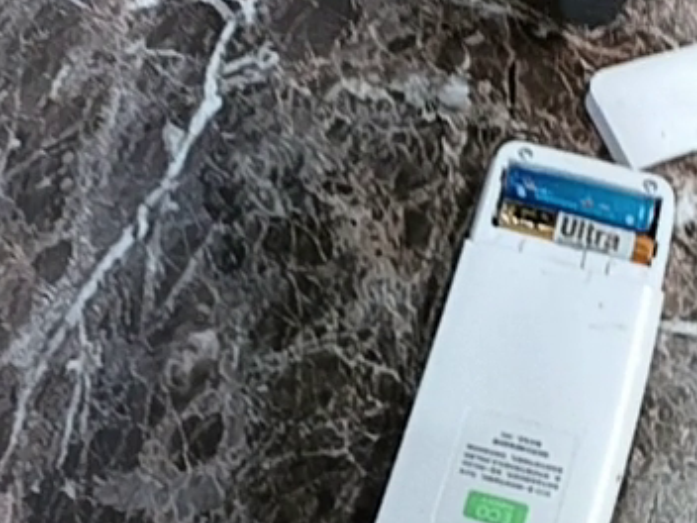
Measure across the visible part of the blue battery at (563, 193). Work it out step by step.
Actual size ≈ 4.3 cm
Edge pixels: (503, 178), (655, 216)
Apparent size = √((655 − 503)² + (216 − 178)²) = 157 px
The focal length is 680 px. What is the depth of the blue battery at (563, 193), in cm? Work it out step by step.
Depth = focal length × actual size / apparent size = 680 × 4.3 / 157 = 18.6 cm
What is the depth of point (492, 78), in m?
0.209
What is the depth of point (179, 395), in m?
0.194
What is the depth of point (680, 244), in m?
0.183
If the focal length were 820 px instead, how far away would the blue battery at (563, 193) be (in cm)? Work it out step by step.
Depth = focal length × actual size / apparent size = 820 × 4.3 / 157 = 22.5 cm
